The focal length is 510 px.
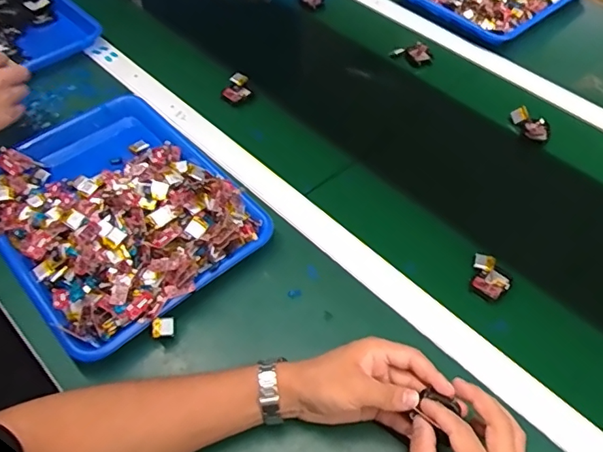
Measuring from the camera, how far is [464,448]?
0.373 metres

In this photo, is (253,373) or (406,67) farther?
(406,67)

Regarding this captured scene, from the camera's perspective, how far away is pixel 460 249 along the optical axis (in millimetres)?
577

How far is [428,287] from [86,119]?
498 millimetres

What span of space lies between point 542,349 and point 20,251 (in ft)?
1.873

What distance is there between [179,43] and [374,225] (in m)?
1.013

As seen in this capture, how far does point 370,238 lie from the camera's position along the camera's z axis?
616 millimetres

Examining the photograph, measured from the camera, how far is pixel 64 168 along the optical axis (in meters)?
0.710

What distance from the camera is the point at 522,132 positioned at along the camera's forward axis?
717 millimetres

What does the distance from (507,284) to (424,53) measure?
0.417 metres

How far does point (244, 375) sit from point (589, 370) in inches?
13.60

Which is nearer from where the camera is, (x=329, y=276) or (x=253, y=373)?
(x=253, y=373)

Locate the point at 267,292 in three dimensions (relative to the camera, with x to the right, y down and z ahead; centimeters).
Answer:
(-3.8, 7.4, 57.6)

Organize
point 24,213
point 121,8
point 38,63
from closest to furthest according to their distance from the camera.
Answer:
point 24,213
point 38,63
point 121,8

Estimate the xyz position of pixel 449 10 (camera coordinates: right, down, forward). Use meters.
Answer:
(0.253, -0.369, 0.863)

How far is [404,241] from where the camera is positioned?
60.0cm

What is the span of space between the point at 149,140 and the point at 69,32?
257 mm

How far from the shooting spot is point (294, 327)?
55.3 centimetres

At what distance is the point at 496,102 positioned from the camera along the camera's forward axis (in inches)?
28.88

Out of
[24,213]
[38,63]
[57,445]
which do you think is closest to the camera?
[57,445]

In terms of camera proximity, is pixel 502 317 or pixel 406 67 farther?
pixel 406 67

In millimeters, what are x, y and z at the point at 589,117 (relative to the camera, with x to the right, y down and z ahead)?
(429, -162, 742)

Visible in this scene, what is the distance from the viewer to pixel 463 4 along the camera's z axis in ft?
2.807
